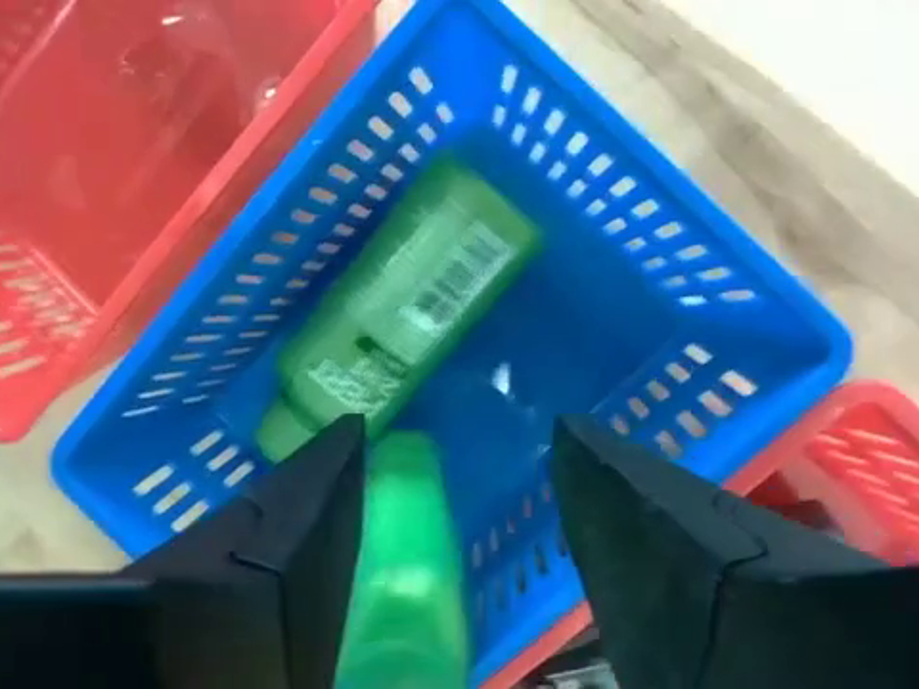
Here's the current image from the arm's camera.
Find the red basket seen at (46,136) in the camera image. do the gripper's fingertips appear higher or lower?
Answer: lower
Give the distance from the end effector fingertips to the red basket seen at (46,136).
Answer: 18.3 centimetres
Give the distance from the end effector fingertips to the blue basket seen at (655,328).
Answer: 9.2 centimetres
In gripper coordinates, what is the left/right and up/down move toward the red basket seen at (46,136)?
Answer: 13.1 centimetres to the left; 4.8 centimetres up
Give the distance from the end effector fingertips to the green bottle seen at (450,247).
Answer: 6.6 centimetres
